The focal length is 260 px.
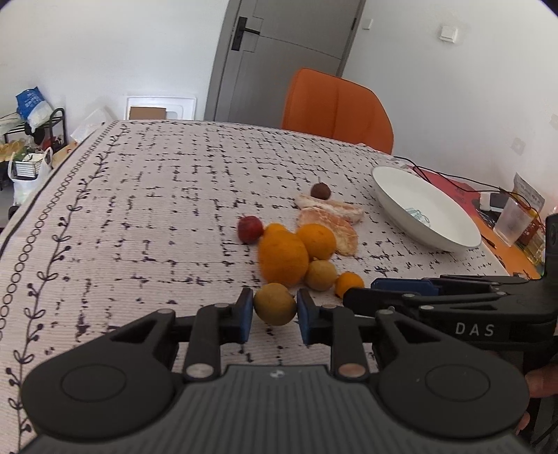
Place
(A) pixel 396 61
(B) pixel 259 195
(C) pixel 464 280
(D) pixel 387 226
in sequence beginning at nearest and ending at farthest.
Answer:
(C) pixel 464 280 → (B) pixel 259 195 → (D) pixel 387 226 → (A) pixel 396 61

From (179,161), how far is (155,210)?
4.57 inches

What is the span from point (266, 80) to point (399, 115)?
2.907 ft

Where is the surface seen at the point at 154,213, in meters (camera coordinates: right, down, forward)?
(-0.117, -0.019, 0.229)

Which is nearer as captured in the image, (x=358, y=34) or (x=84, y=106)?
(x=84, y=106)

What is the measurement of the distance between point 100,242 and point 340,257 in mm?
225

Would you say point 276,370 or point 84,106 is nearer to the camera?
point 276,370

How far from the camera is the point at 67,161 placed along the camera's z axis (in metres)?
0.263

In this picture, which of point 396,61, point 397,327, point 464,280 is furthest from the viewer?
point 396,61

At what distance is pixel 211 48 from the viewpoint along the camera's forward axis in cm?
126.8

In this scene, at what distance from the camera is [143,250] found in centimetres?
19.2

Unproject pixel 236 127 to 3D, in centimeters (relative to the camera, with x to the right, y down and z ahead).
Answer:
(-8.0, -21.1, 48.7)

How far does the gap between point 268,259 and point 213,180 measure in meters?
0.151

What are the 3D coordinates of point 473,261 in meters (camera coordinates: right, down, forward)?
(0.316, 0.045, 0.326)

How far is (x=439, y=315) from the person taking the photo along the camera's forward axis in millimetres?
103

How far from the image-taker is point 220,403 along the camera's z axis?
0.045 metres

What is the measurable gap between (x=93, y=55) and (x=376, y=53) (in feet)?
5.806

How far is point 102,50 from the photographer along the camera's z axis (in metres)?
1.016

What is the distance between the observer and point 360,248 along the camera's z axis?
27.3 cm

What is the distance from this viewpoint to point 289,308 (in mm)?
144

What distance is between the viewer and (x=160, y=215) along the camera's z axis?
23.0 cm

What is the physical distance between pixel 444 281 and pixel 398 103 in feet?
4.353

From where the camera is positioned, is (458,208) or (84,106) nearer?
(458,208)
